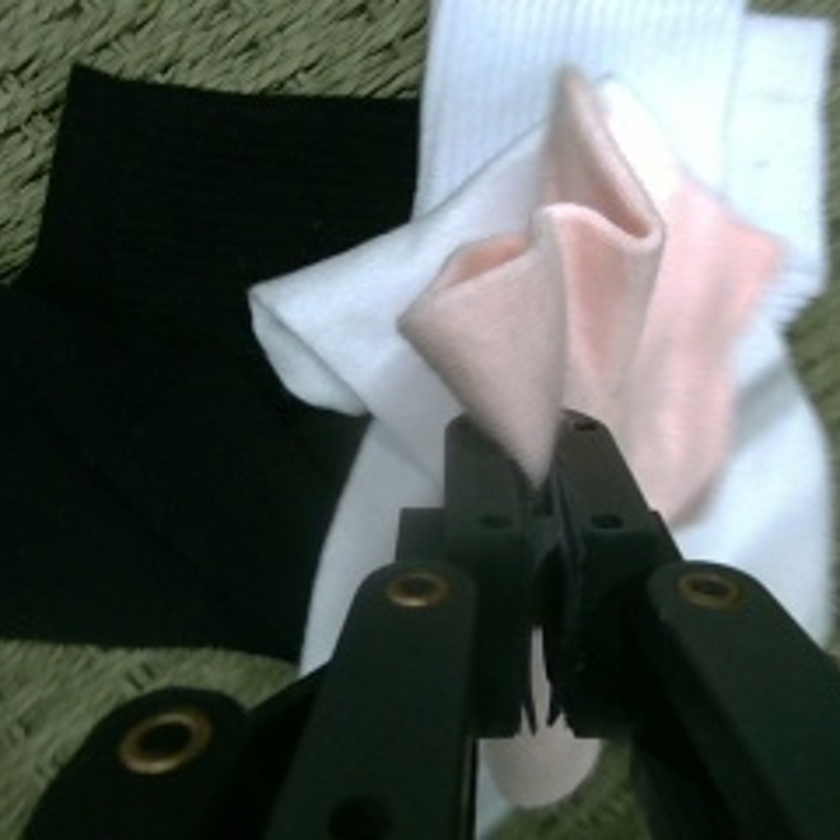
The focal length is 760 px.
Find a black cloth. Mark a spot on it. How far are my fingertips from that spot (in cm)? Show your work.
Where the fingertips would meet: at (513, 470), depth ~ 11.4 cm
Black cloth: at (22, 463), depth ~ 14.9 cm
Forward = object depth - fingertip depth = 14.9 - 11.4 = 3.5 cm
Right of the fingertips ~ -9.3 cm
Down from the fingertips ~ 0.1 cm
Straight-line distance = sqrt(forward**2 + right**2 + down**2) = sqrt(3.5**2 + (-9.3)**2 + 0.1**2) = 9.9 cm
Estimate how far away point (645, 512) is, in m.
0.085
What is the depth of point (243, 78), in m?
0.169
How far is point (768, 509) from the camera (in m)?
0.177
